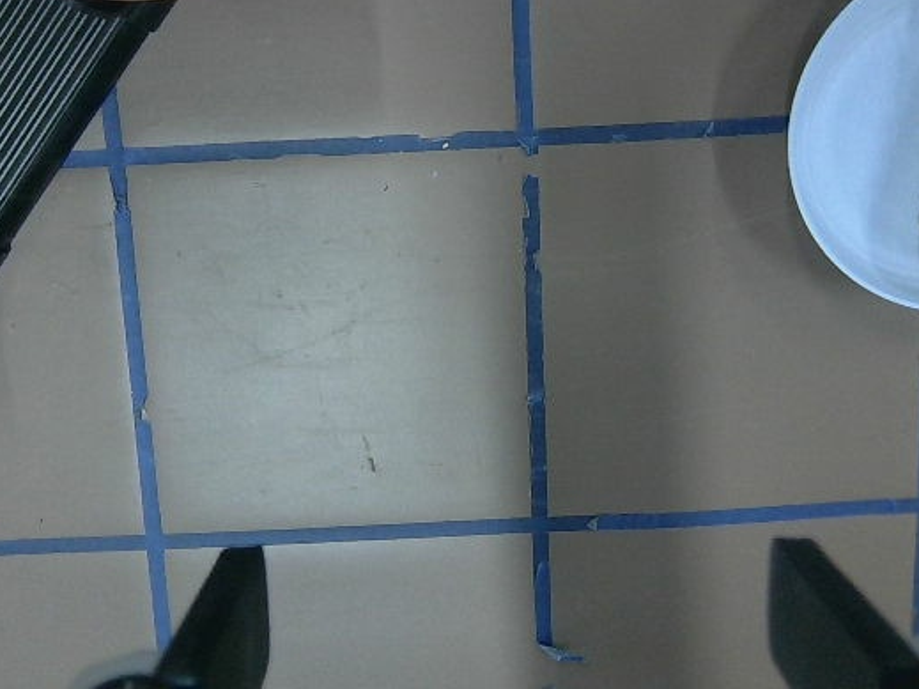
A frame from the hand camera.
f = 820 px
The gripper must shift which way to line up with the plate located at (x=877, y=85), left or right?
Right

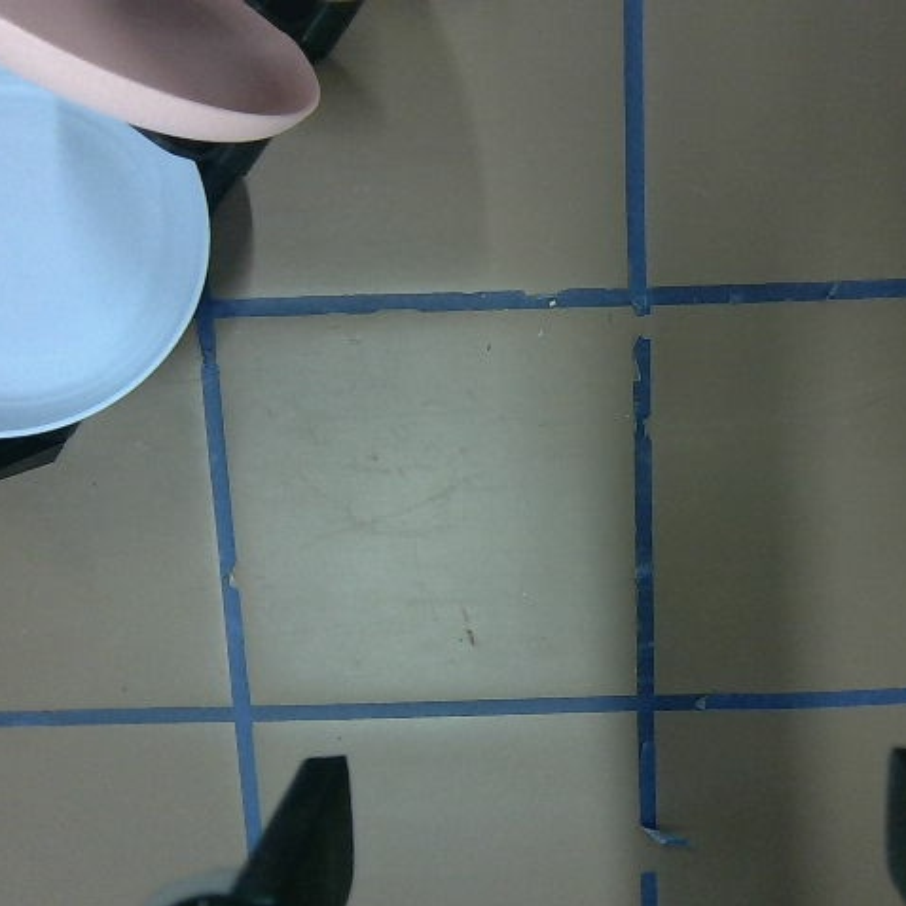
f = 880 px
The gripper must shift which way to line up with the plate located at (x=69, y=226), left or right?
Left

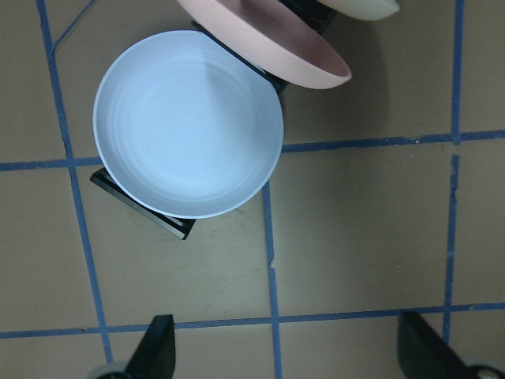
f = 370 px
The gripper must shift which way to line up with the plate located at (x=188, y=125), left or right?
Left

